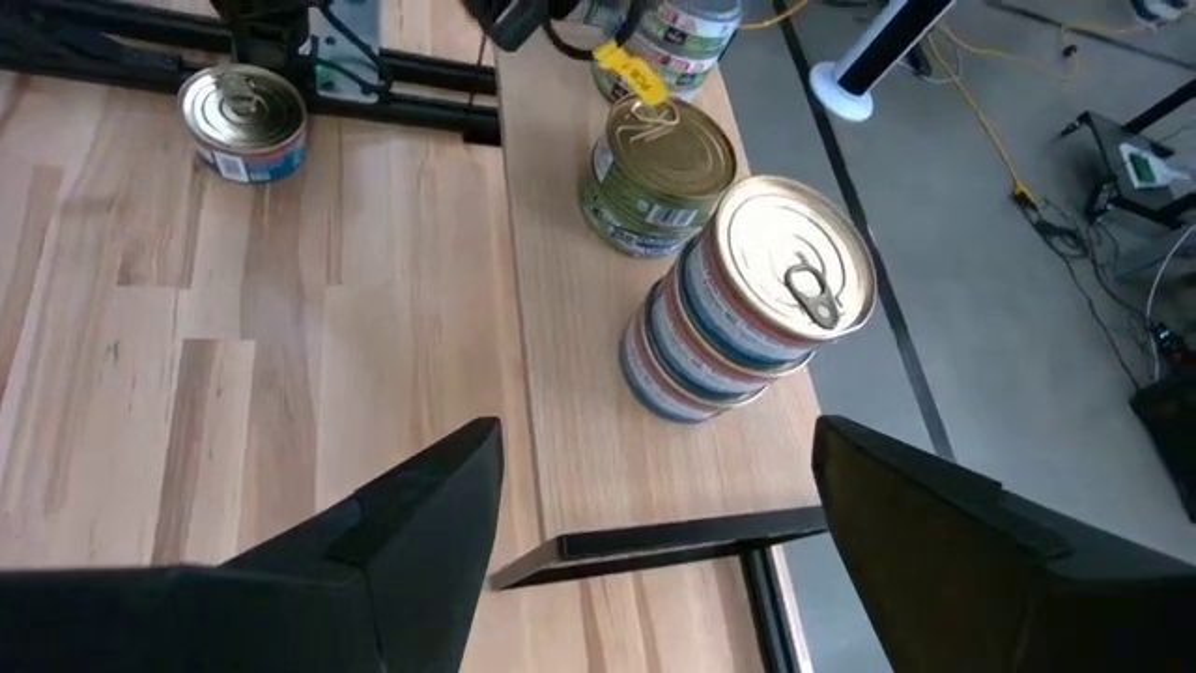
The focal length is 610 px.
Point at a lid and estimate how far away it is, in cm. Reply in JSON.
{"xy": [795, 258], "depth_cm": 28.2}
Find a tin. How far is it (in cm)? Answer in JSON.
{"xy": [243, 109], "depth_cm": 46.4}
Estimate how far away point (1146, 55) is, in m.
3.80
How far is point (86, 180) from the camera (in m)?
0.44
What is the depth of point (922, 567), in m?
0.08
